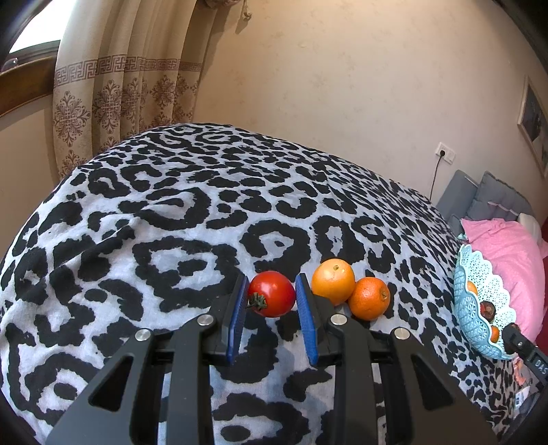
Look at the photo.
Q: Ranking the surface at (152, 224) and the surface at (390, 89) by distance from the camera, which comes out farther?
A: surface at (390, 89)
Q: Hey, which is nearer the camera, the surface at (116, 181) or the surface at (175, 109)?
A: surface at (116, 181)
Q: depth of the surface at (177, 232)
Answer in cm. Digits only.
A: 18.0
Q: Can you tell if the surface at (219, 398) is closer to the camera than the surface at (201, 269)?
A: yep
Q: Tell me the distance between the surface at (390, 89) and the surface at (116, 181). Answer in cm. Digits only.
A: 124.6
